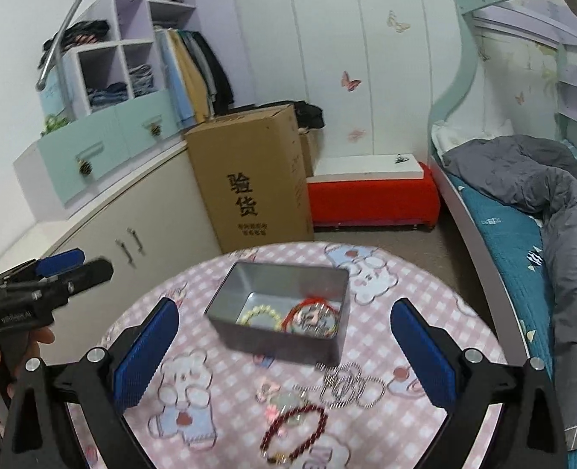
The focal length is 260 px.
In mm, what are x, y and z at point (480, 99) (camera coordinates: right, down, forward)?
(1232, -841, 1179)

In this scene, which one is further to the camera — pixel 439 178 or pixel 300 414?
pixel 439 178

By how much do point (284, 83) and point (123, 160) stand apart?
1086 mm

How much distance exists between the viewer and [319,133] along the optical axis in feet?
5.288

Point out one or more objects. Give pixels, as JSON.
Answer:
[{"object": "pale bead bracelet", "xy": [258, 311]}, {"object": "red cord bracelet", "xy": [305, 311]}]

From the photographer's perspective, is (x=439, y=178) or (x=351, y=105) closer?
(x=439, y=178)

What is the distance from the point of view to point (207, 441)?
7.89 inches

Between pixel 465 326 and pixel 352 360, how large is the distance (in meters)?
0.148

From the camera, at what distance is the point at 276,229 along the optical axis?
125.7 centimetres

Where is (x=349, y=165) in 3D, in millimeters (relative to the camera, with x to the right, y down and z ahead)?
(366, -409, 1519)

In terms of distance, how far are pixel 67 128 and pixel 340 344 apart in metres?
0.977

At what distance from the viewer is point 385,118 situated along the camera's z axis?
1.456 m

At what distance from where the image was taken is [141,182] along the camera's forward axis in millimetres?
865

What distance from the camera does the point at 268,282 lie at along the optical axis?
33.9cm

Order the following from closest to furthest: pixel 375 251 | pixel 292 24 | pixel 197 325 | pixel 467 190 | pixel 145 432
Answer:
pixel 145 432 < pixel 197 325 < pixel 375 251 < pixel 467 190 < pixel 292 24

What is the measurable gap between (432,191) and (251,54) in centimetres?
136.5

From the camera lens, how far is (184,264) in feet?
3.681

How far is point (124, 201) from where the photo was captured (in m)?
0.792
